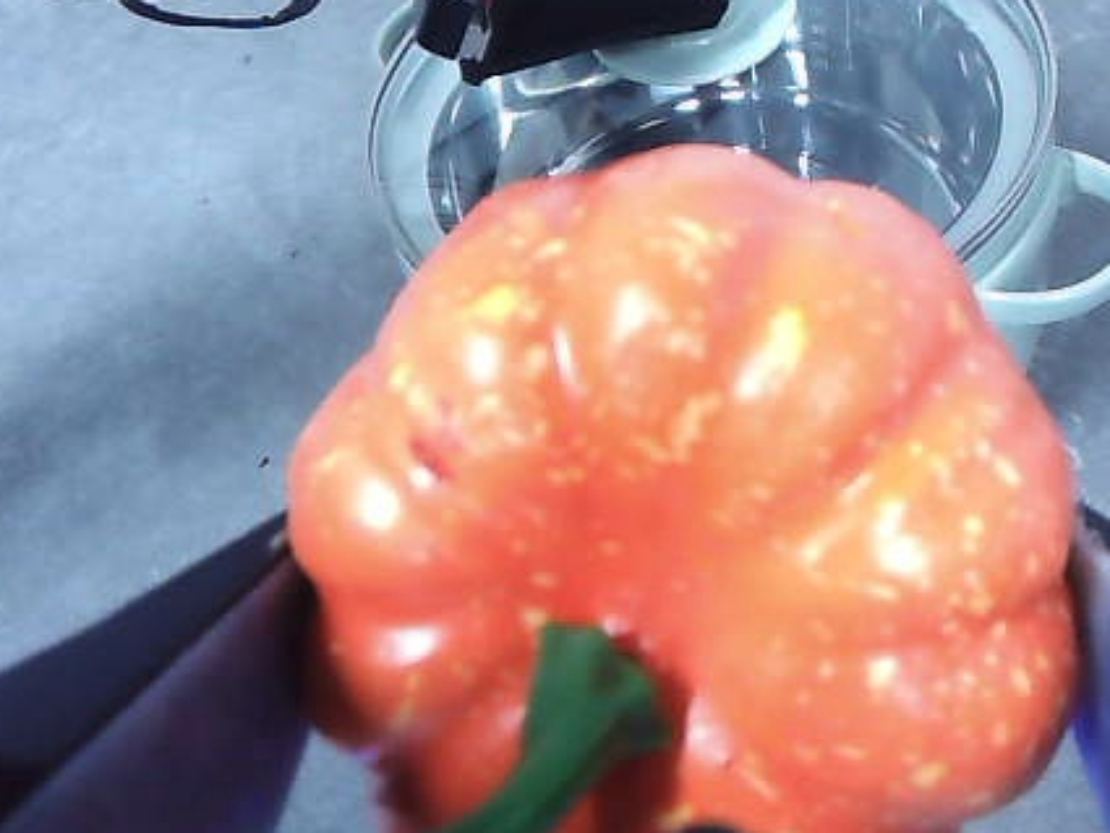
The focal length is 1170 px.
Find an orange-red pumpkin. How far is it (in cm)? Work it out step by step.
Position in the image: (685, 539)
Opposite edges: (293, 536), (1072, 536)
Apparent size = 1072 − 293 = 779 px
Physical size ≈ 6.5 cm
Distance from the camera = focal length × physical size / apparent size = 1170 × 6.5 / 779 = 9.8 cm
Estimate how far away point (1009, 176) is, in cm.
37.8
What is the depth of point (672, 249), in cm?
9.5
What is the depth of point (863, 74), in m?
0.491
